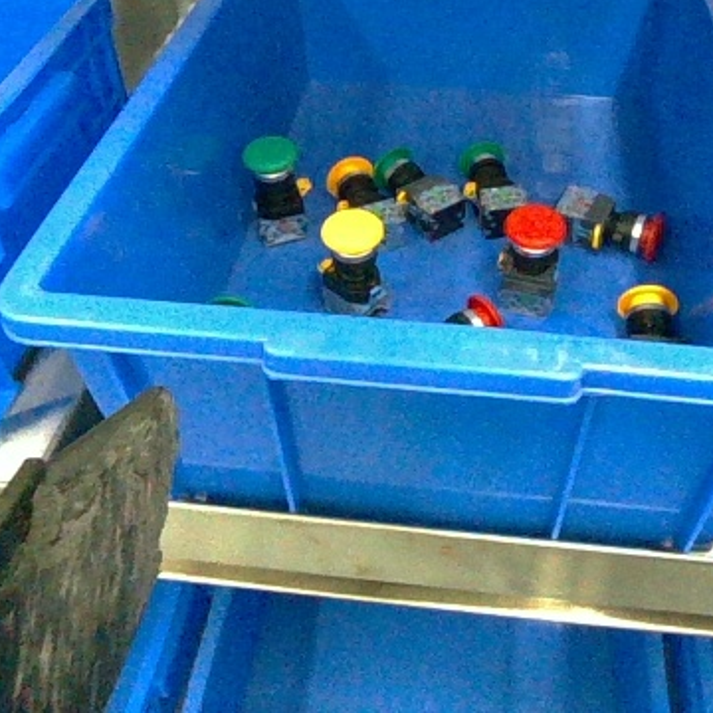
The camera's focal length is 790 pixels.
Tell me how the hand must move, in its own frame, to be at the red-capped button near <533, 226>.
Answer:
It's 6.4 centimeters to the right, 18.2 centimeters down and 38.8 centimeters forward.
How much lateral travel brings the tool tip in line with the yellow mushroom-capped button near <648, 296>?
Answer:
Looks like 13.8 centimeters to the right.
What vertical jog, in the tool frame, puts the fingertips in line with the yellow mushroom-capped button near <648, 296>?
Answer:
You'd move 21.6 centimeters down.
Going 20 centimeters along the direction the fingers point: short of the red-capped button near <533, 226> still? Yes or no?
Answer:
yes
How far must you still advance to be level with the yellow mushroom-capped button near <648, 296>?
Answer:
35.5 centimeters from the fingertips.
